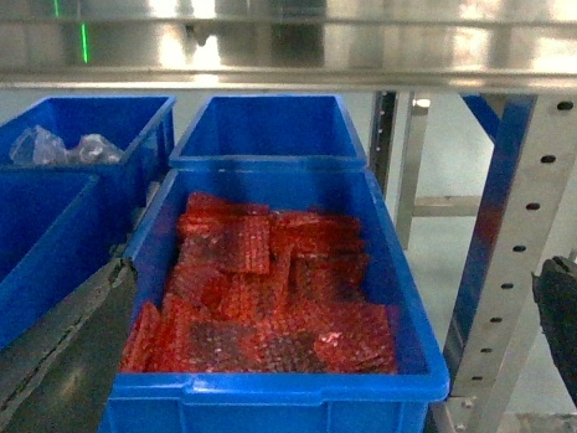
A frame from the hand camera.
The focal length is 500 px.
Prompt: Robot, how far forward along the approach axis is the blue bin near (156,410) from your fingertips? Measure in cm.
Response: That'd be 20 cm.

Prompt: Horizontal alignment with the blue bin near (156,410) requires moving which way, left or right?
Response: Left, I think.

